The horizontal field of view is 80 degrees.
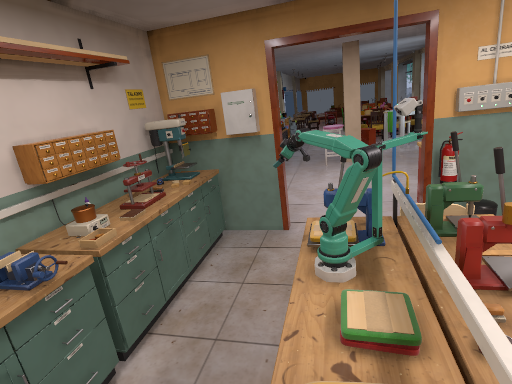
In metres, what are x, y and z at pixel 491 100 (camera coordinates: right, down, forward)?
(2.173, -0.844, 2.806)

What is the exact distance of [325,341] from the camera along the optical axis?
0.936 metres

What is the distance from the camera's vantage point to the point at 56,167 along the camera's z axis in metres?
2.082

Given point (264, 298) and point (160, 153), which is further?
point (160, 153)

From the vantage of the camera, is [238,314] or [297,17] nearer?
[238,314]

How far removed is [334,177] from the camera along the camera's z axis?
228.93 inches

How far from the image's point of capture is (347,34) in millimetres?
2994

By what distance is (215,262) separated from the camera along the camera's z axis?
10.603 ft

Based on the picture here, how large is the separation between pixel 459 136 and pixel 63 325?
357.6cm

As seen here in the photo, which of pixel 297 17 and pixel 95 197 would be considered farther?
pixel 297 17

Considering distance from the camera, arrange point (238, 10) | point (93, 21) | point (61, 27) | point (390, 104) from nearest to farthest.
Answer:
point (61, 27) → point (93, 21) → point (238, 10) → point (390, 104)

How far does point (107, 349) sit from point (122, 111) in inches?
84.58

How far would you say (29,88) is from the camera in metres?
2.107

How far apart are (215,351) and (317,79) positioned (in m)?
18.113

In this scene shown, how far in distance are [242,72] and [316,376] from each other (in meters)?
3.119

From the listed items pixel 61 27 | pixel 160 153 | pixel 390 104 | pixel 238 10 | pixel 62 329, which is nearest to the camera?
pixel 62 329

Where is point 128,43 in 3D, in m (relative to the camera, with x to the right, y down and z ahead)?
(-1.318, -1.535, 3.144)

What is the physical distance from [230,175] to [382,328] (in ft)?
9.898

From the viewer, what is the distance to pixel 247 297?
2.591 meters

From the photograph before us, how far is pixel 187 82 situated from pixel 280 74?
836.9cm

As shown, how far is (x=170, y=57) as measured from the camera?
3.483 meters

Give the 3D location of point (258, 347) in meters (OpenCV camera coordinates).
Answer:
(0.017, 1.051, 2.054)

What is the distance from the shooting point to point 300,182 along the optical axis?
576.7cm
